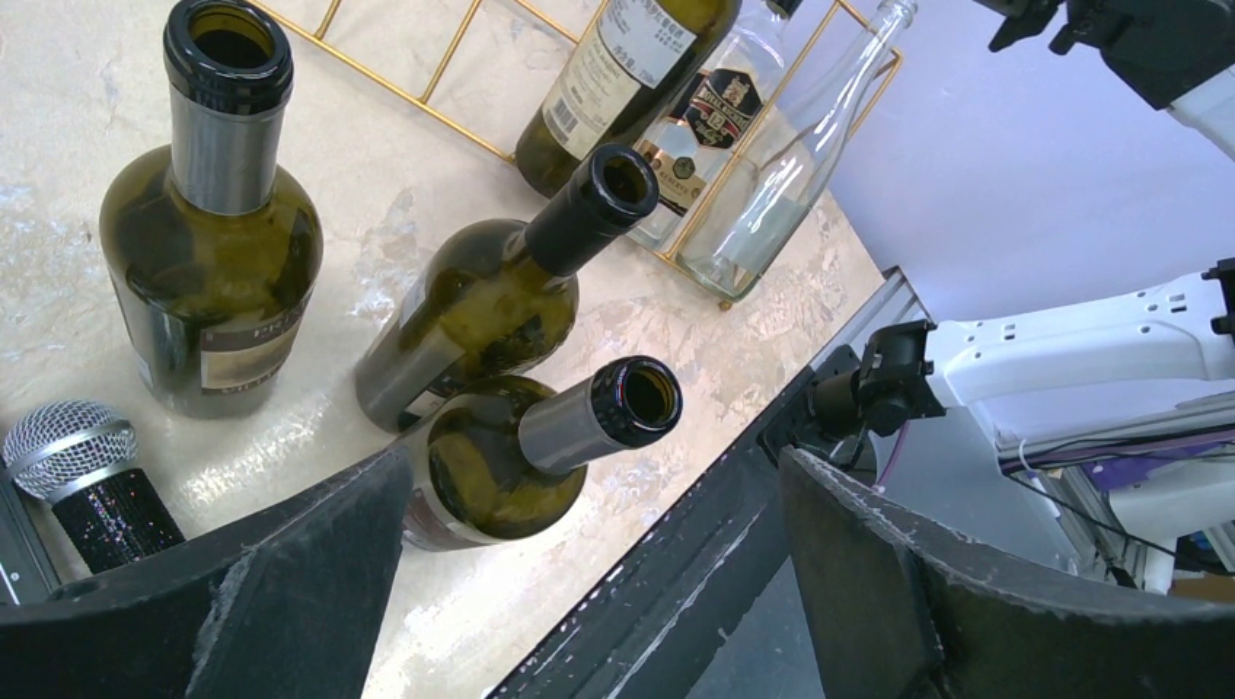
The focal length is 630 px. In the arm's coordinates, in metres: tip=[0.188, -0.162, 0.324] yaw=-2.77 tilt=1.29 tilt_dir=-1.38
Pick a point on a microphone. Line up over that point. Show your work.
Microphone: pixel (70, 444)
Where the gripper would land: (350, 553)
Offset right in the picture ≈ -0.143 m
Offset up in the picture ≈ 0.040 m
Picture right, in the arm's axes = (cos(yaw), sin(yaw)) = (cos(-2.77), sin(-2.77)) = (-0.932, -0.363)
Picture up, in the arm's axes = (-sin(yaw), cos(yaw)) = (0.363, -0.932)
Move = offset right × picture right + offset up × picture up = -0.143 × (-0.932, -0.363) + 0.040 × (0.363, -0.932) = (0.148, 0.015) m
New position = tip + move = (0.188, -0.162) + (0.148, 0.015) = (0.336, -0.147) m
Distance to move = √(0.148² + 0.015²) = 0.149 m
Lined up before moving (within 0.02 m)? 0.149 ≥ 0.02, so no
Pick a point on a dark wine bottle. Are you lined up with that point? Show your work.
Dark wine bottle: pixel (503, 447)
Where the gripper would land: (350, 553)
Offset right in the picture ≈ 0.019 m
Offset up in the picture ≈ 0.028 m
Picture right, in the arm's axes = (cos(yaw), sin(yaw)) = (cos(-2.77), sin(-2.77)) = (-0.932, -0.363)
Picture up, in the arm's axes = (-sin(yaw), cos(yaw)) = (0.363, -0.932)
Move = offset right × picture right + offset up × picture up = 0.019 × (-0.932, -0.363) + 0.028 × (0.363, -0.932) = (-0.008, -0.033) m
New position = tip + move = (0.188, -0.162) + (-0.008, -0.033) = (0.180, -0.195) m
Distance to move = √((-0.008)² + (-0.033)²) = 0.034 m
Lined up (within 0.02 m)? 0.034 ≥ 0.02, so no
